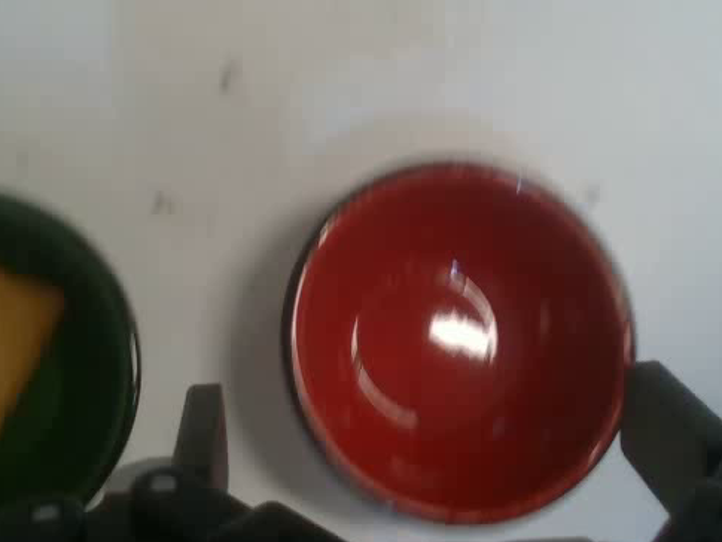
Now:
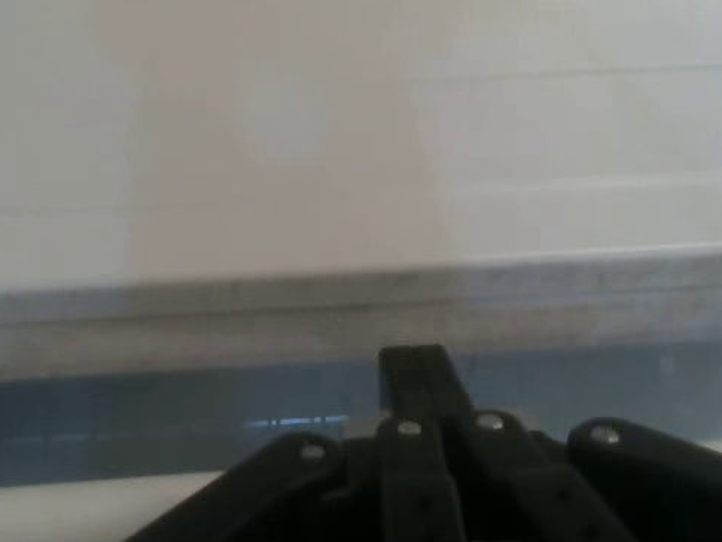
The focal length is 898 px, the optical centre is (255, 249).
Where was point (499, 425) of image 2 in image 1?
on the gripper
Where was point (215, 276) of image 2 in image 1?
out of view
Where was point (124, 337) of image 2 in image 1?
out of view
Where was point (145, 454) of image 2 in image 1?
out of view
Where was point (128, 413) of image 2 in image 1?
out of view
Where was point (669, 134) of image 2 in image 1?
out of view
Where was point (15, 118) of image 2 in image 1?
out of view
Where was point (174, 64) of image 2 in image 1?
out of view
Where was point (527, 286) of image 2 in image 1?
out of view
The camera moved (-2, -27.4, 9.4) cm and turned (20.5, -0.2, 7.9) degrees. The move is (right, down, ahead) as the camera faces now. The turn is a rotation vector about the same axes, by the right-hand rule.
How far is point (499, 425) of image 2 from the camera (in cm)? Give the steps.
Same point in image 1: it moves with the camera, so can't triangulate
Depth by eye ≈ 13.8 cm
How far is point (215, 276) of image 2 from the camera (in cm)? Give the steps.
Same point in image 1: out of view, so can't triangulate
Depth by eye ≈ 20.1 cm
